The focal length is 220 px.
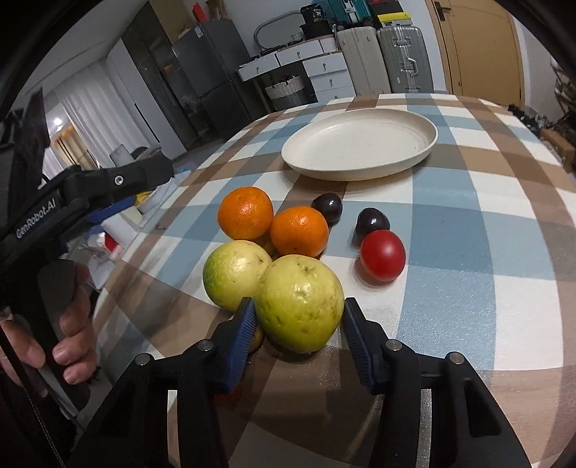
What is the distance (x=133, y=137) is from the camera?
238.5 centimetres

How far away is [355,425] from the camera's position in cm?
8.6

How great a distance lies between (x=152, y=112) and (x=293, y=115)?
3.103 meters

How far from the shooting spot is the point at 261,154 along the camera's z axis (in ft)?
1.162

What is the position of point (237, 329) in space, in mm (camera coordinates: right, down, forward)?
(-26, 35, 88)

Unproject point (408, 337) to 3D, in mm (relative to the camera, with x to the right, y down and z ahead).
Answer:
(63, 50, 108)

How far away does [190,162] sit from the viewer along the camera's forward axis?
94.60 inches

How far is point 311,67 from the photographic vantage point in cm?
134.3

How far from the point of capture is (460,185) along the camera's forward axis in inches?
6.40

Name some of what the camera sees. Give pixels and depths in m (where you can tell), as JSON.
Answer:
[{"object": "cream plate", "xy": [428, 144]}, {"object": "counter", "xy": [468, 252], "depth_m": 0.123}, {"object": "guava", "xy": [300, 303], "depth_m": 0.096}]

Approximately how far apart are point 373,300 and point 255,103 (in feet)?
7.751

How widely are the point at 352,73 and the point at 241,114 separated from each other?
3.870 ft

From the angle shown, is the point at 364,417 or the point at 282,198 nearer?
the point at 364,417

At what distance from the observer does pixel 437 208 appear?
0.514 feet

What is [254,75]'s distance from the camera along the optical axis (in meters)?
1.501

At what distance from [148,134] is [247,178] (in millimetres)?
3570

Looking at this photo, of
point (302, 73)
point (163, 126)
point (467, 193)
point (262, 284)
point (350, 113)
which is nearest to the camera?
point (262, 284)

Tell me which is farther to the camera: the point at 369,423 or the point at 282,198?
the point at 282,198
